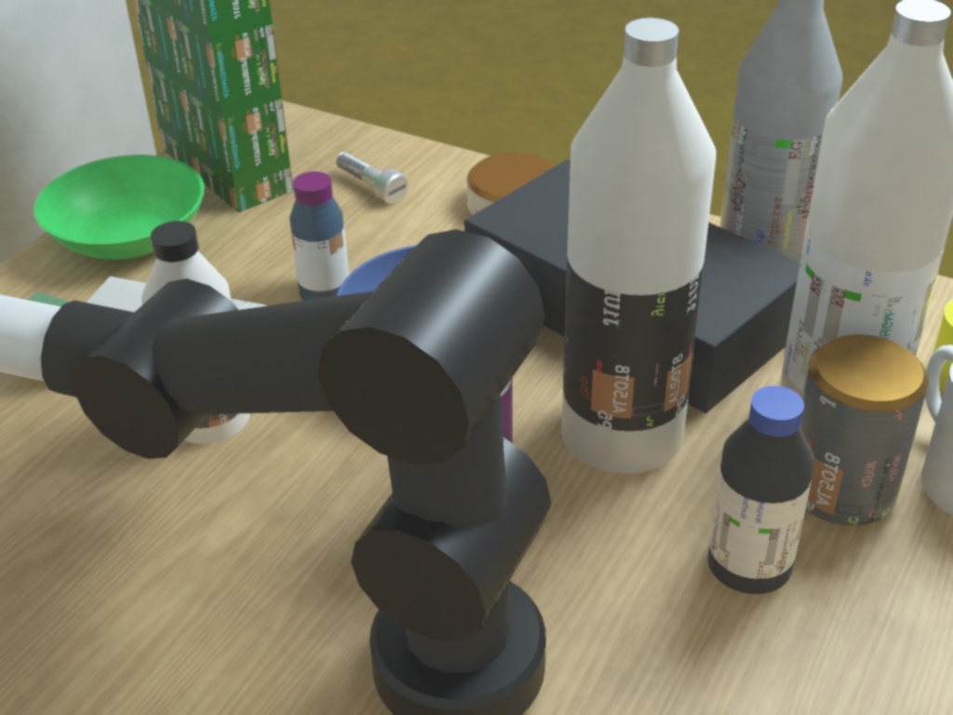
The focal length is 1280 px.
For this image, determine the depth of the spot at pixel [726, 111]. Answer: Around 302.4 cm.
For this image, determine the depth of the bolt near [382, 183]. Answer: Around 115.2 cm.
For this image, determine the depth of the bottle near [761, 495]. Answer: Around 75.5 cm.
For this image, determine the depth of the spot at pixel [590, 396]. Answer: Around 86.3 cm.
